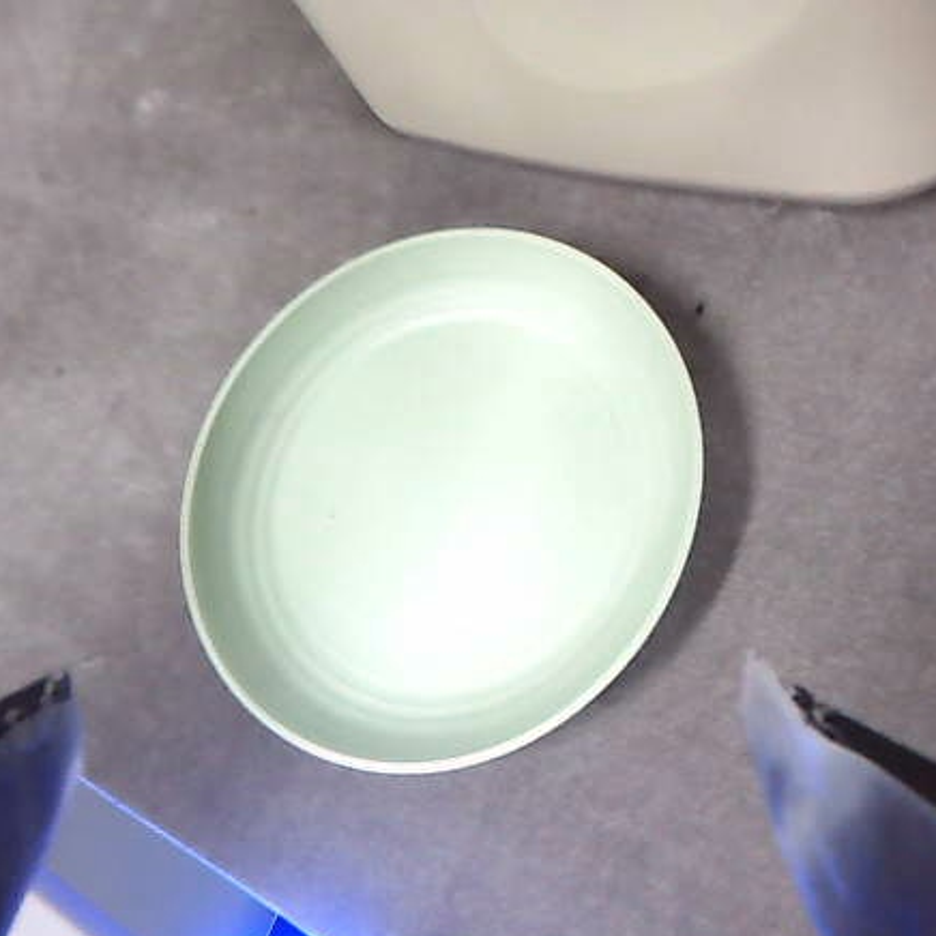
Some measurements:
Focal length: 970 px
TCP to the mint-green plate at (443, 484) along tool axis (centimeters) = 21.9
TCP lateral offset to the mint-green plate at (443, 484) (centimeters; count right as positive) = 0.9
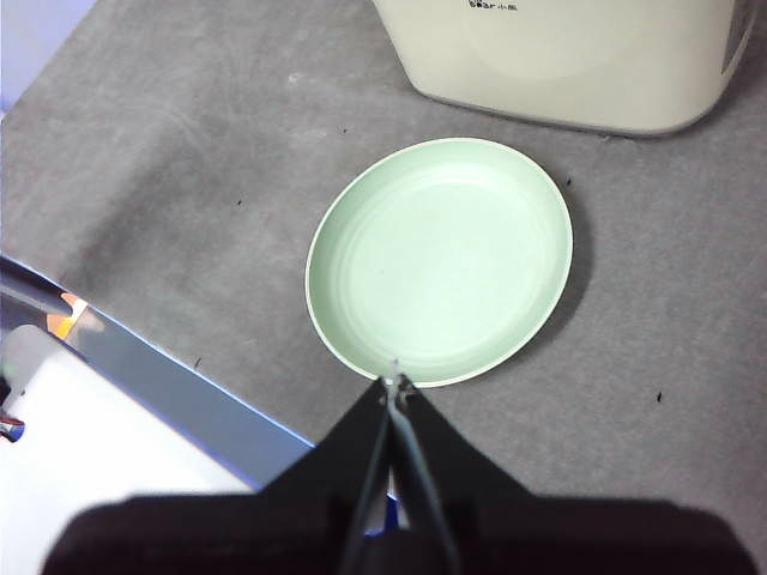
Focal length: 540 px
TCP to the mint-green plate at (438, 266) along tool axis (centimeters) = 26.3
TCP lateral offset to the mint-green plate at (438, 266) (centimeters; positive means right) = 3.4
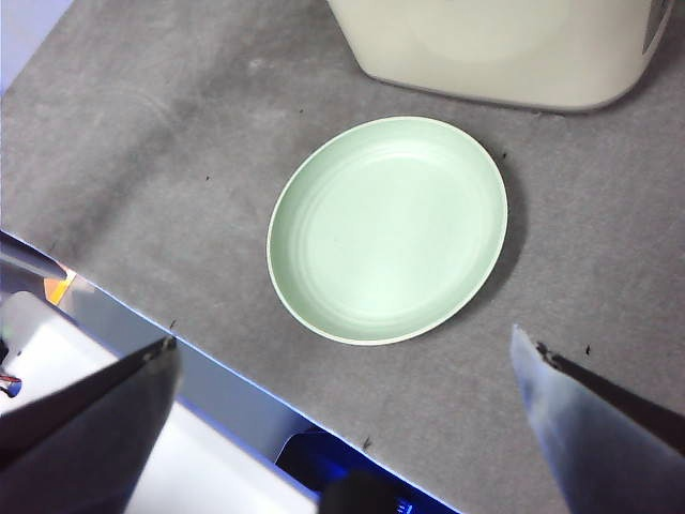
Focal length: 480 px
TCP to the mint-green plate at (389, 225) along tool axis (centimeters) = 26.2
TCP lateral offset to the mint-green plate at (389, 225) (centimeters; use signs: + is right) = 3.2
